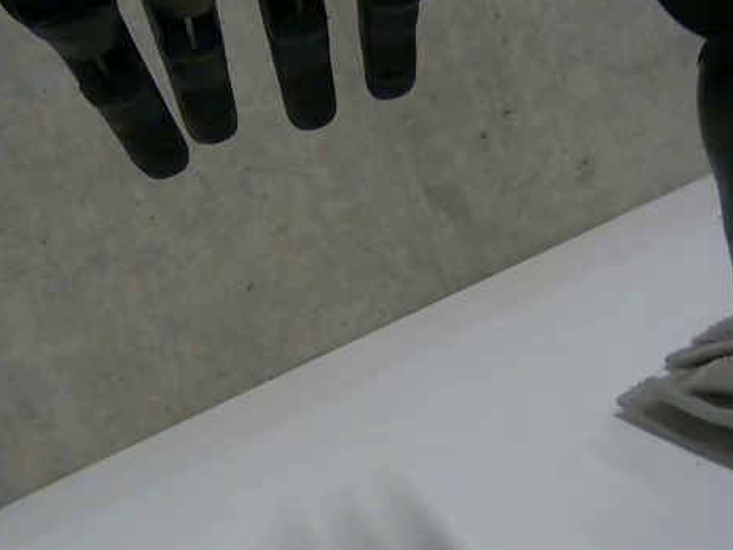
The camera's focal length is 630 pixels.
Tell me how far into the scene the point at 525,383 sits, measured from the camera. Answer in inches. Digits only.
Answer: 15.1
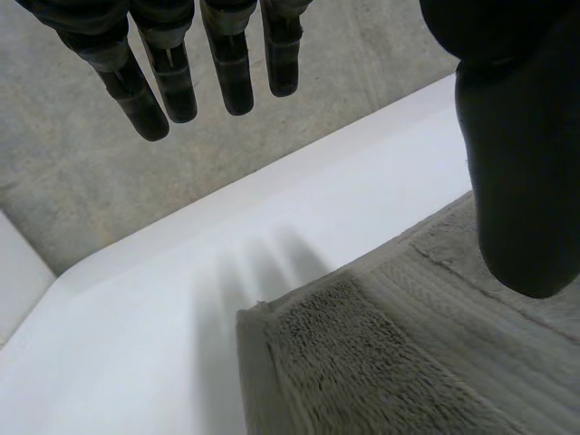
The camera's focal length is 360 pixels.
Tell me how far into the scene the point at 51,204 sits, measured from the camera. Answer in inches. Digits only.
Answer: 19.9
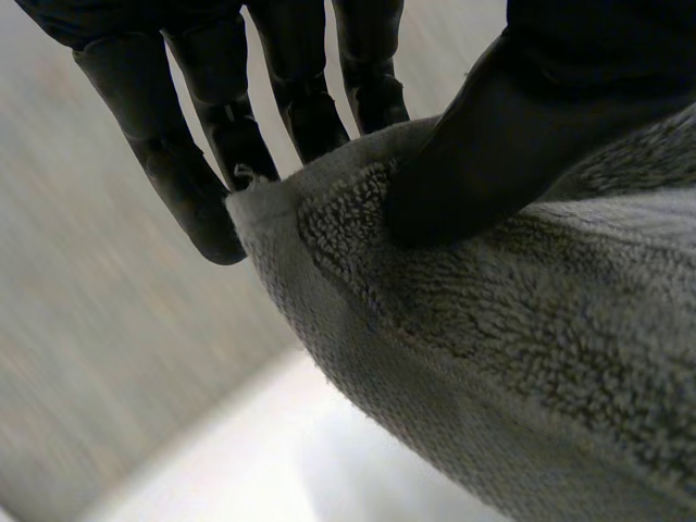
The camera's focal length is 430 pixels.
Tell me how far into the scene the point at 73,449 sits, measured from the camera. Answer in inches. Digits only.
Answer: 18.9
